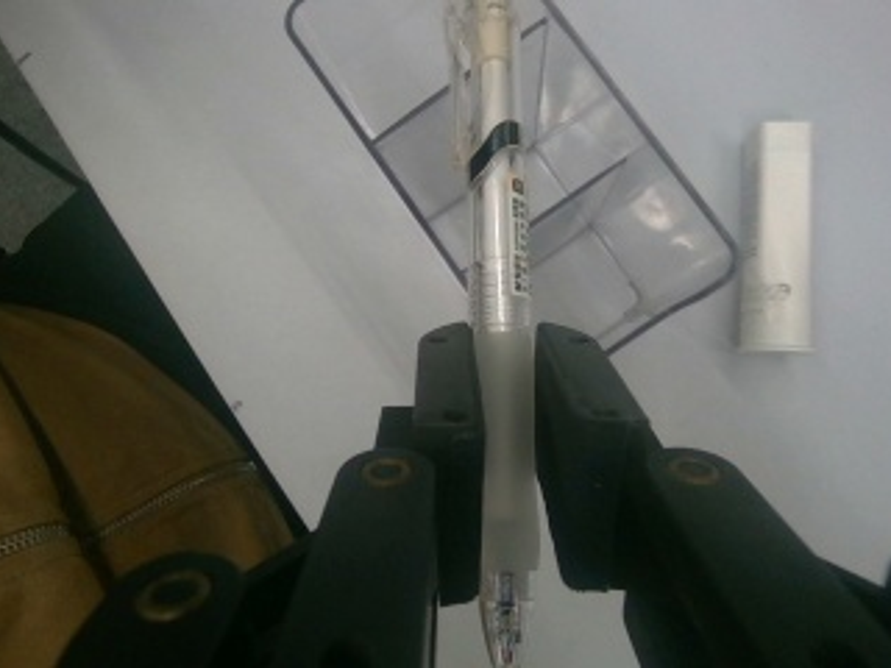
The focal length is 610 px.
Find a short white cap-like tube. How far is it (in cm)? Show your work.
Position in the image: (775, 237)
Edge pixels: (775, 121), (775, 352)
Apparent span = 352 - 121 = 231 px
Physical span ≈ 8.8 cm
Depth = focal length * physical span / apparent span = 610 * 8.8 / 231 = 23.2 cm
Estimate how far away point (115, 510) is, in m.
0.280
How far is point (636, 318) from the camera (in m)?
0.249
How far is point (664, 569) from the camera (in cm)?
6.3
